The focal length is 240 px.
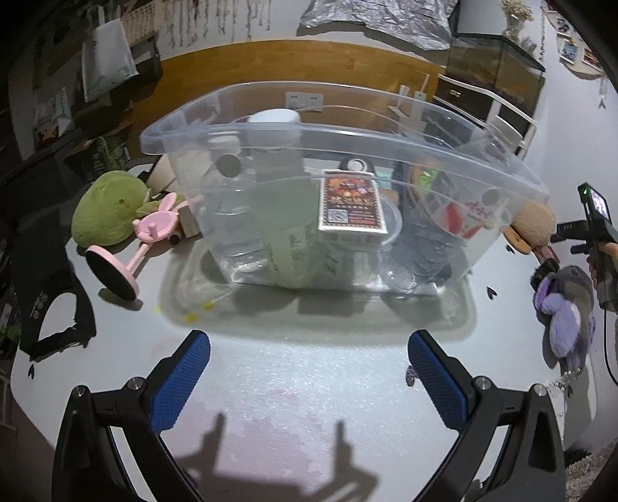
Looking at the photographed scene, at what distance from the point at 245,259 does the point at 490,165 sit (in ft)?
0.809

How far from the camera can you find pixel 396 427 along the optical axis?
18.8cm

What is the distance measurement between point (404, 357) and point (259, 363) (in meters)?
0.161

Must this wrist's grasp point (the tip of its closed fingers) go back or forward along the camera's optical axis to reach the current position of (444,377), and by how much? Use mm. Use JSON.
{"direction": "back", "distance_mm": 61}

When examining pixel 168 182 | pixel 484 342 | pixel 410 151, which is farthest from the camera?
pixel 168 182

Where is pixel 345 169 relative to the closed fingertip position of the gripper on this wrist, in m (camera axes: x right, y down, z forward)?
(0.027, -0.099, 0.020)

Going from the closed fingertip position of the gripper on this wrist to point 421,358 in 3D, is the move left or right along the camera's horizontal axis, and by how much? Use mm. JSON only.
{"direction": "right", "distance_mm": 51}

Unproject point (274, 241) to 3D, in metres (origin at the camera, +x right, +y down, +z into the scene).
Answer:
(-0.031, -0.022, 0.220)

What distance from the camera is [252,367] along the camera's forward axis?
0.227 metres

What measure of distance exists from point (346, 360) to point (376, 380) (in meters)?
0.040

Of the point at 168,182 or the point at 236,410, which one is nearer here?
the point at 236,410

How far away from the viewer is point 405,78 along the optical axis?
2.370ft

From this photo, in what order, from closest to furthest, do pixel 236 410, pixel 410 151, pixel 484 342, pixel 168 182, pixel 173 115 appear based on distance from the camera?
pixel 410 151
pixel 173 115
pixel 236 410
pixel 484 342
pixel 168 182

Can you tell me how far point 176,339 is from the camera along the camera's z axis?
23.8 centimetres

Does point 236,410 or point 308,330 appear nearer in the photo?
point 236,410

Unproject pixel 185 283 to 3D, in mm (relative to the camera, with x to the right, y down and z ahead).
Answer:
(-162, 25, 288)

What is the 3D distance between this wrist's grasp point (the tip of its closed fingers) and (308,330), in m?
0.134

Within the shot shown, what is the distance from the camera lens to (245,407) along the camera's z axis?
199mm

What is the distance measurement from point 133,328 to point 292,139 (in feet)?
0.948

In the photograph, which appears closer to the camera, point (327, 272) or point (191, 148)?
point (191, 148)

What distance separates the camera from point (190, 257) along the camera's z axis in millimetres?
318

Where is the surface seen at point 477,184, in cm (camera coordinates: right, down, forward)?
(12.9, -6.1, 13.7)

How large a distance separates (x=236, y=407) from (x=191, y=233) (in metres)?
0.254

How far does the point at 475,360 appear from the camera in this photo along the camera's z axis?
230 millimetres

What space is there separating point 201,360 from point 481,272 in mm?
418

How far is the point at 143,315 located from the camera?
0.825 feet

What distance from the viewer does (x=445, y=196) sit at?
0.158m
